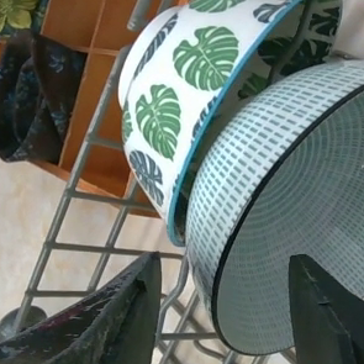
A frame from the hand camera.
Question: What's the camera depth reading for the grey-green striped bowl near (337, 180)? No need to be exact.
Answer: around 19cm

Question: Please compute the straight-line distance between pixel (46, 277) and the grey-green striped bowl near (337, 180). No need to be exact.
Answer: around 31cm

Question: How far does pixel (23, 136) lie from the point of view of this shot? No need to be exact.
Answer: around 39cm

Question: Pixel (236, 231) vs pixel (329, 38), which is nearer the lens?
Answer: pixel (236, 231)

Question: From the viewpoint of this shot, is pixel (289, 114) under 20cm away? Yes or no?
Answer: yes

